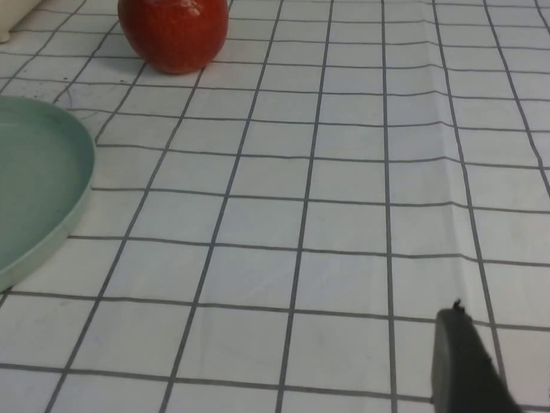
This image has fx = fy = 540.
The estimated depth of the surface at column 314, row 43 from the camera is 46 centimetres.
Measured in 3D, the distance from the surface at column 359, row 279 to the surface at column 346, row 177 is 8 centimetres.
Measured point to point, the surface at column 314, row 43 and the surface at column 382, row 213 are 21 centimetres apart.
